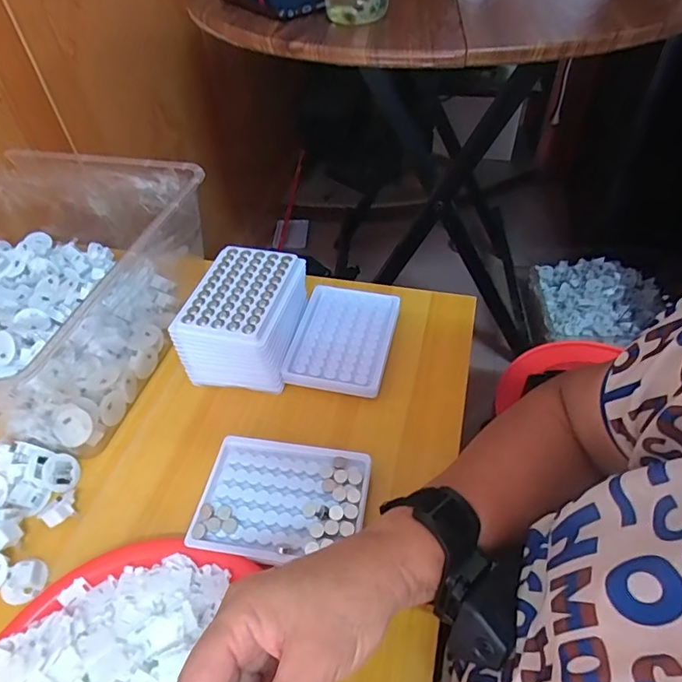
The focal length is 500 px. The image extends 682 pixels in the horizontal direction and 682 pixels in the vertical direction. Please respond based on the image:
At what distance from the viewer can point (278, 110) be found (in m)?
1.381

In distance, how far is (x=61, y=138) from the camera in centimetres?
68.9

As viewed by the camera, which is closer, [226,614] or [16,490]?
[226,614]

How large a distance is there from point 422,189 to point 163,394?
1.147 meters

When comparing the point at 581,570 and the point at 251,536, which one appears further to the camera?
the point at 251,536

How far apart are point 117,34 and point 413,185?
2.963 feet

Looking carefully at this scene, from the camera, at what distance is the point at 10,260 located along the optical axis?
0.566 metres

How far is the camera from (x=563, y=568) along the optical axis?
0.232 meters

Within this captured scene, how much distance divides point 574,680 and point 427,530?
0.099 metres

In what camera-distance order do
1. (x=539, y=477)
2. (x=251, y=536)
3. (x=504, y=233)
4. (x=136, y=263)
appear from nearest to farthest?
(x=539, y=477), (x=251, y=536), (x=136, y=263), (x=504, y=233)

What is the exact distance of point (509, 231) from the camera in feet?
4.245

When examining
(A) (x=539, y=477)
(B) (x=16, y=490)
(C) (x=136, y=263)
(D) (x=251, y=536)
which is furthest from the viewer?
(C) (x=136, y=263)

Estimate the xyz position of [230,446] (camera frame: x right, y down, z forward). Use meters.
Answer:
(-0.097, 0.092, 0.435)

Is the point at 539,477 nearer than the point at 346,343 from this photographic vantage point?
Yes

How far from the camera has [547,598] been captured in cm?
23.2

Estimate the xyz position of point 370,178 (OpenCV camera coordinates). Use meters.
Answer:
(0.091, -0.494, 1.515)

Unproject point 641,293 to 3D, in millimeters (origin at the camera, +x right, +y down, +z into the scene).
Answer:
(672, -107, 1114)

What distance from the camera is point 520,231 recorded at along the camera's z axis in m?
1.312

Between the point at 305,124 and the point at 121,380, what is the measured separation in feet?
3.738

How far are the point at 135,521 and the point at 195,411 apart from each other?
0.115 meters

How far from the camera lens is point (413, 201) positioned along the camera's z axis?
1.482 meters

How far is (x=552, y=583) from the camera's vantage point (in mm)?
233

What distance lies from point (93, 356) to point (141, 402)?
0.211ft
